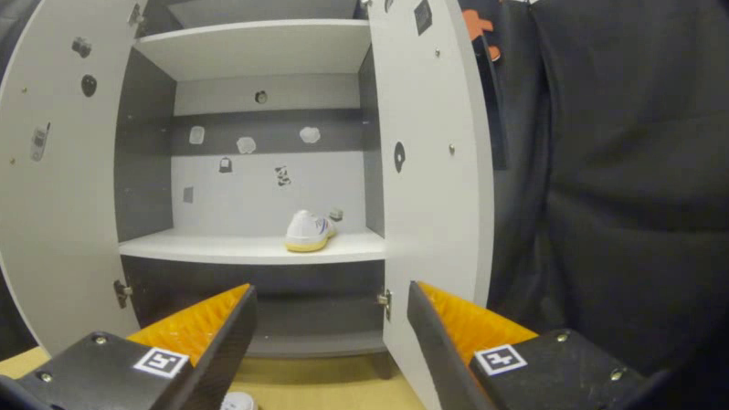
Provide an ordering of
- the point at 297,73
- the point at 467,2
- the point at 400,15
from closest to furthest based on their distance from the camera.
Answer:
the point at 400,15, the point at 297,73, the point at 467,2

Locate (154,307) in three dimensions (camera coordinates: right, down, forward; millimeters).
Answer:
(-428, 268, 468)

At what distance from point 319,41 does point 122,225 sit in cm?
57.1

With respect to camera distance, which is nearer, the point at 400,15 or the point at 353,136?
the point at 400,15

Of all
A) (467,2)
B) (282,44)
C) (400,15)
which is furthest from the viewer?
(467,2)

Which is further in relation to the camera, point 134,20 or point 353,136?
point 353,136

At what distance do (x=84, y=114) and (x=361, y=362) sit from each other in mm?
728

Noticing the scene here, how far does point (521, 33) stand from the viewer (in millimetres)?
892

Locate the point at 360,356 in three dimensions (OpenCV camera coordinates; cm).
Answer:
(0.2, 38.9, 57.7)

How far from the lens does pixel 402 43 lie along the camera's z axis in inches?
11.71

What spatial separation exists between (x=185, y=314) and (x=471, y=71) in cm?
25.2

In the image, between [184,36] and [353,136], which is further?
[353,136]

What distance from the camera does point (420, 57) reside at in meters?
0.26

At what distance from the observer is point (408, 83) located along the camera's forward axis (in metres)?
0.30

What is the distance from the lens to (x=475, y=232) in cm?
20.7

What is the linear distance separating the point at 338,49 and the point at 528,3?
3.663ft

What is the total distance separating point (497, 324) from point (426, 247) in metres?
0.19

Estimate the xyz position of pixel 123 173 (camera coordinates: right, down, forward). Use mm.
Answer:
(-445, -48, 406)

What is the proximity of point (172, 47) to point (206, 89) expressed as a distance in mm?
213

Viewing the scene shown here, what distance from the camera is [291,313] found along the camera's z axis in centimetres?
56.7

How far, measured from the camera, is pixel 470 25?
2.860 ft

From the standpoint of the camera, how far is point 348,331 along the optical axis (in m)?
0.50

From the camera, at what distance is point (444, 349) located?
9.6 centimetres
